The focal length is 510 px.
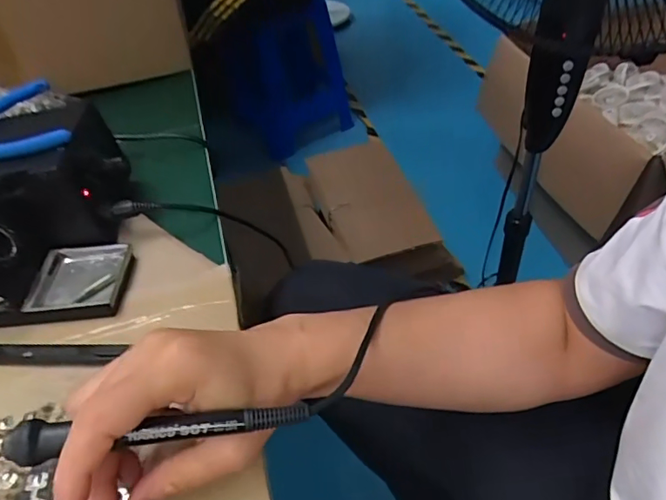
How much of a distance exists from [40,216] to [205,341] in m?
0.238

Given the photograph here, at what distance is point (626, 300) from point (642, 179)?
0.821 m

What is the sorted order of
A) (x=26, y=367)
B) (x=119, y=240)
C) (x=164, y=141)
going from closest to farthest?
(x=26, y=367), (x=119, y=240), (x=164, y=141)

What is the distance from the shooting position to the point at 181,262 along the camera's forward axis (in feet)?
1.448

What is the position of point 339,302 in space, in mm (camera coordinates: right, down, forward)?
(19, 132, 1221)

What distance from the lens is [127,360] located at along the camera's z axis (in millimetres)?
272

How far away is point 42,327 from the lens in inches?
16.08

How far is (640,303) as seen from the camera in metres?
0.297

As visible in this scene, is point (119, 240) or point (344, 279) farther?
point (344, 279)

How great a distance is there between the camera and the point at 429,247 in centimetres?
127.8

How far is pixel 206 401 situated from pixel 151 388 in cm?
3.0

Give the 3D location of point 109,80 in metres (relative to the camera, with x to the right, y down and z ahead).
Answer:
(-0.332, -0.248, 0.817)

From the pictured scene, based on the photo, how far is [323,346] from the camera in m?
0.318

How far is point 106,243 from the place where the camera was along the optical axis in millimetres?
459

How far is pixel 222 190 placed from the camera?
120.3 cm

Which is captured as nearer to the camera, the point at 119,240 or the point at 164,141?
the point at 119,240

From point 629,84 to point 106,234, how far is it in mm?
1475

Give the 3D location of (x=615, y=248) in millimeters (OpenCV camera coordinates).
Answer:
(198, 0, 347)

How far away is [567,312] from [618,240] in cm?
6.4

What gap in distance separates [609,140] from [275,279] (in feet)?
3.010

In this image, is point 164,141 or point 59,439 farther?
point 164,141

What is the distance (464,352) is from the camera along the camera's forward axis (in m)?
0.345

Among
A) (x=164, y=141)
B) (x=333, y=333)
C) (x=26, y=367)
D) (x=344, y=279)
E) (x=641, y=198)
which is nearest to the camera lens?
(x=333, y=333)
